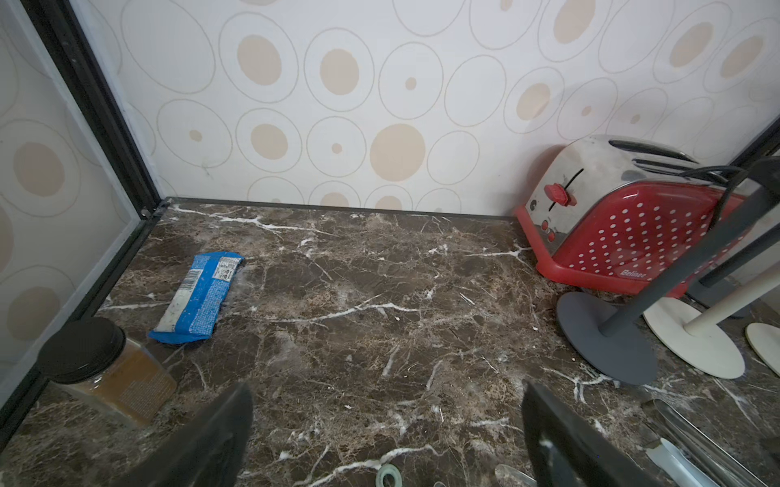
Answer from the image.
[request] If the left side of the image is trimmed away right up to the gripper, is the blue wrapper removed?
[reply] Yes.
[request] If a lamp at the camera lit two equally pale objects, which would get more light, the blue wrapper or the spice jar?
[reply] The spice jar.
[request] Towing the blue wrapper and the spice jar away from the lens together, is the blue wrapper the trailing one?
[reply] No.
